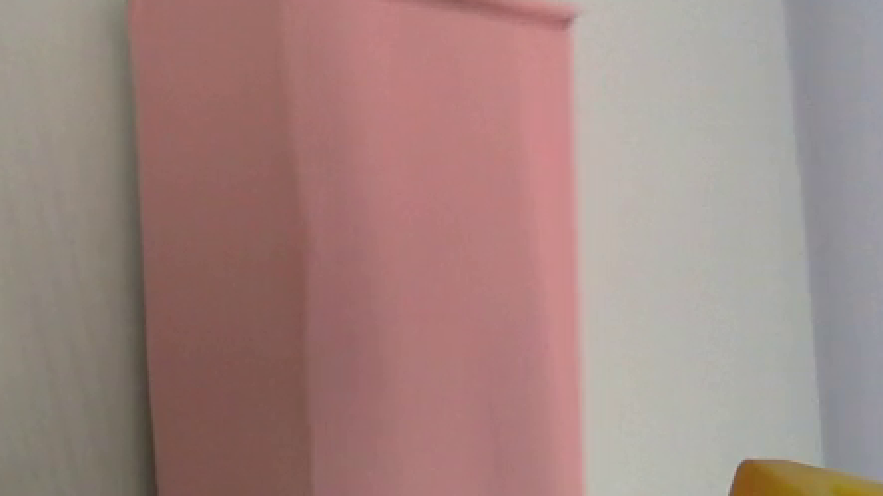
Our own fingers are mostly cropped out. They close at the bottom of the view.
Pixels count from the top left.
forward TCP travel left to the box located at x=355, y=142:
7.2 cm.
